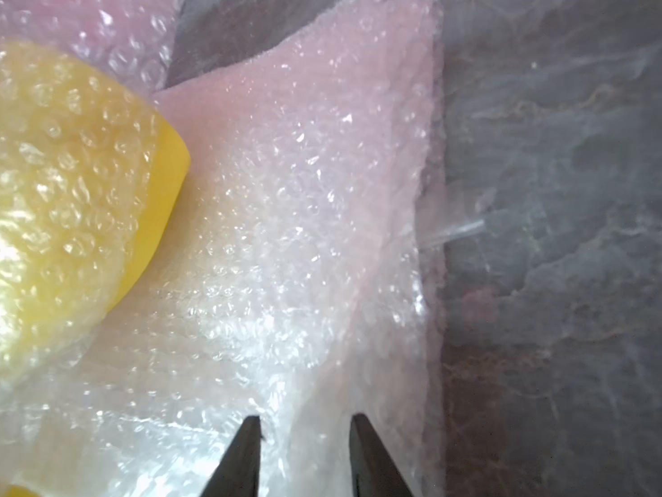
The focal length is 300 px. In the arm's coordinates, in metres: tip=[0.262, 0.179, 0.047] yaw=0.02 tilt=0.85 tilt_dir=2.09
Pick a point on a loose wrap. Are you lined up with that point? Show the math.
Loose wrap: at (15, 162)
Spot straight below the gripper: (340, 418)
Offset right in the picture ≈ -0.074 m
Offset up in the picture ≈ 0.079 m
Picture right, in the arm's axes = (cos(yaw), sin(yaw)) = (cos(0.02), sin(0.02)) = (1.000, 0.020)
Picture up, in the arm's axes = (-sin(yaw), cos(yaw)) = (-0.020, 1.000)
Move = offset right × picture right + offset up × picture up = -0.074 × (1.000, 0.020) + 0.079 × (-0.020, 1.000) = (-0.076, 0.078) m
Target = tip + move = (0.262, 0.179) + (-0.076, 0.078) = (0.186, 0.257) m
Distance to move = √((-0.076)² + 0.078²) = 0.109 m
Lined up (within 0.02 m)? 0.109 ≥ 0.02, so no
